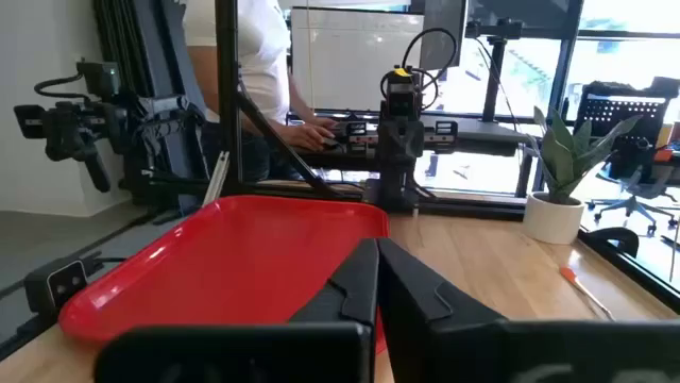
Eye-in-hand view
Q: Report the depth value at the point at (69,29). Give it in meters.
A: Its depth is about 2.368 m.
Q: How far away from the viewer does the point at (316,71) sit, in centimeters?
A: 324.4 cm, roughly.
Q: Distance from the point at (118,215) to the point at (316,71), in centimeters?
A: Roughly 211.8 cm in a straight line.
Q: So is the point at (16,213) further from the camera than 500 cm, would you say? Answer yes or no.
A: no
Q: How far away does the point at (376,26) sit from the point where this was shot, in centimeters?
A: The point at (376,26) sits about 310.8 cm away.
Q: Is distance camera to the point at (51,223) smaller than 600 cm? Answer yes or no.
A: yes
